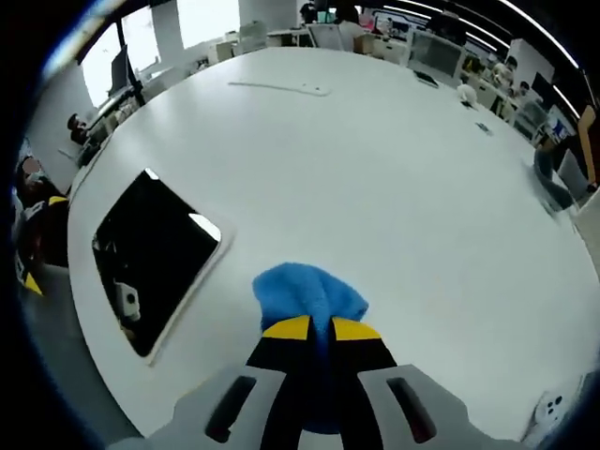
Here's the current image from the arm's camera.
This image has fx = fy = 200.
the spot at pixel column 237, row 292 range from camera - 148 millimeters
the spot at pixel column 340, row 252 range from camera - 167 millimeters
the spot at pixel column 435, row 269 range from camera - 157 millimeters
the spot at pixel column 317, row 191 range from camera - 199 millimeters
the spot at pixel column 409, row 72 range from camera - 512 millimeters
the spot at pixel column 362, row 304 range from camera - 126 millimeters
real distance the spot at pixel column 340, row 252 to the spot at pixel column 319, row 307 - 65 millimeters
